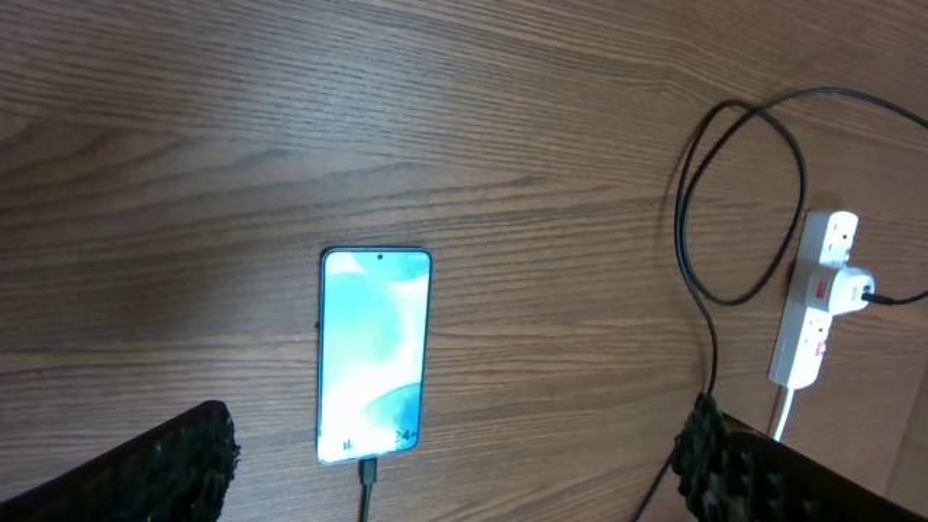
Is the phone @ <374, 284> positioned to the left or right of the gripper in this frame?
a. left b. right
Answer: a
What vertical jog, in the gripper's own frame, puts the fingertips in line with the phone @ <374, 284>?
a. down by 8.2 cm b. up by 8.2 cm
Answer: a
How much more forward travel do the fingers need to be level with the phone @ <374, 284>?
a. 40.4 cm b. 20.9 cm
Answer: b
